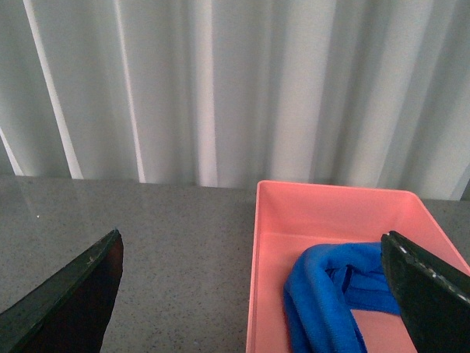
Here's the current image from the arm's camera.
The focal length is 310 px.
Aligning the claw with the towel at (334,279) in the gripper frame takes 131 millimetres right and 239 millimetres down.
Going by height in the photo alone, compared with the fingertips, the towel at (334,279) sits lower.
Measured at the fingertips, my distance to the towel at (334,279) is 330 millimetres.
